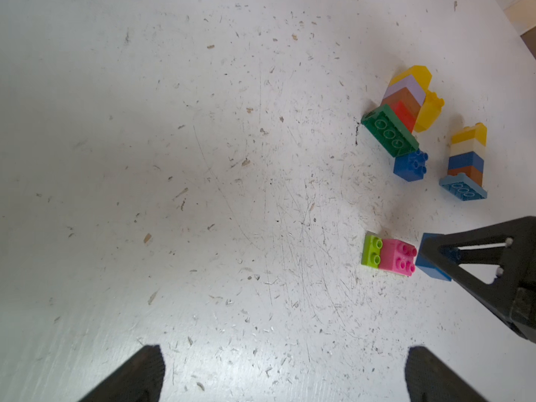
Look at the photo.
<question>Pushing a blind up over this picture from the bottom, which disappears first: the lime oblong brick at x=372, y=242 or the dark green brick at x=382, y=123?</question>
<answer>the lime oblong brick</answer>
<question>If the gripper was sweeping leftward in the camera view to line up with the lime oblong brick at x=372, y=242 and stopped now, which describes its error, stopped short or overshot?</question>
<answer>overshot</answer>
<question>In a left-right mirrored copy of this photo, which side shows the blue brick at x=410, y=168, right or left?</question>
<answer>left</answer>
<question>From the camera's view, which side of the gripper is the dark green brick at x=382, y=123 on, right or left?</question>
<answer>right</answer>
